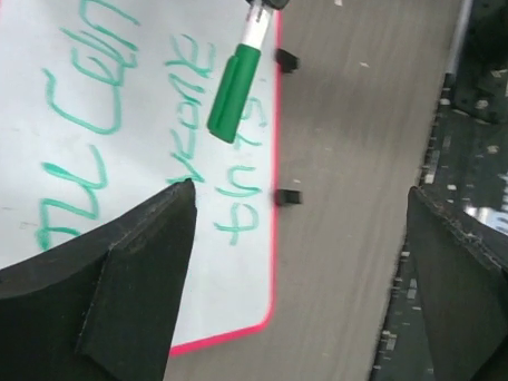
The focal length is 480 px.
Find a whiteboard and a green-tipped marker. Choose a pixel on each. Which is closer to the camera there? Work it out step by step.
Whiteboard: at (111, 15), depth ≈ 30.8 cm
Green-tipped marker: at (243, 61), depth ≈ 20.2 cm
Comparison: 20.2 < 30.8
Closer: green-tipped marker
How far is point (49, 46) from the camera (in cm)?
26.7
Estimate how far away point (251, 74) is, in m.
0.205
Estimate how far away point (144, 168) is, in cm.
31.9
